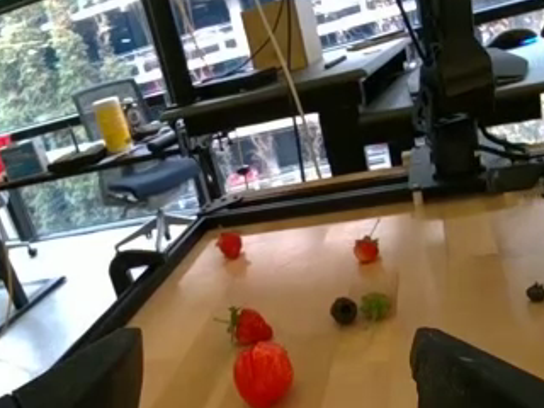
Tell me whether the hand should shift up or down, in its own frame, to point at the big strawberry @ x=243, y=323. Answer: Down.
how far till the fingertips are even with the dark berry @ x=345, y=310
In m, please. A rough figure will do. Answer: 0.36 metres.
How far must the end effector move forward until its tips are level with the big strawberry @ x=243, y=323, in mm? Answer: 351 millimetres.
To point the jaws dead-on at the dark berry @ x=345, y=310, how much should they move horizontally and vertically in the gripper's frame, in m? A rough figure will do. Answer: 0.09 metres right, 0.16 metres down.
